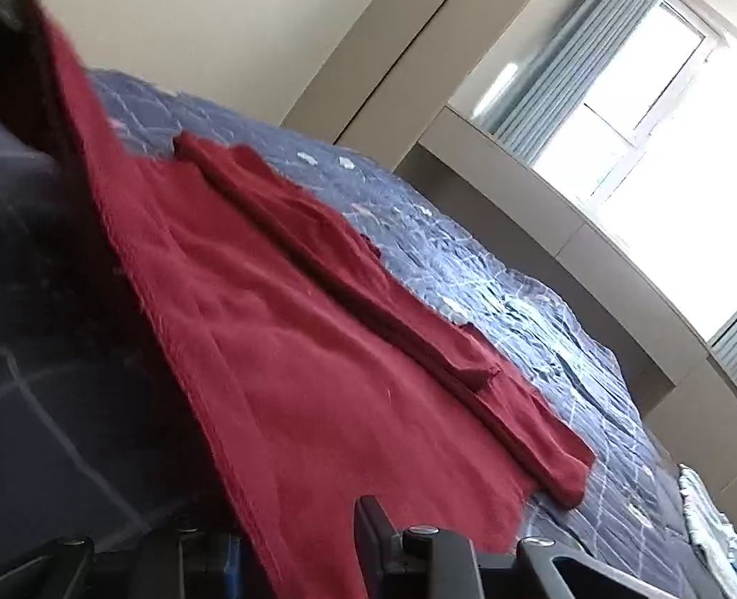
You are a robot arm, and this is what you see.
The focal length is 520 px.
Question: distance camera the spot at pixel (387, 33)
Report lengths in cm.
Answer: 205.2 cm

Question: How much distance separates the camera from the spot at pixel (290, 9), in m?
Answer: 1.758 m

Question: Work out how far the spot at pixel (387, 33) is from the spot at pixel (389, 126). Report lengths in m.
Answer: 0.425 m

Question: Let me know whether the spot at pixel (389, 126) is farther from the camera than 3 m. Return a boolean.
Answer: False

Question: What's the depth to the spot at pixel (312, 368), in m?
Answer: 0.269 m

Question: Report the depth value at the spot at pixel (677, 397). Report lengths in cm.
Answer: 176.2 cm

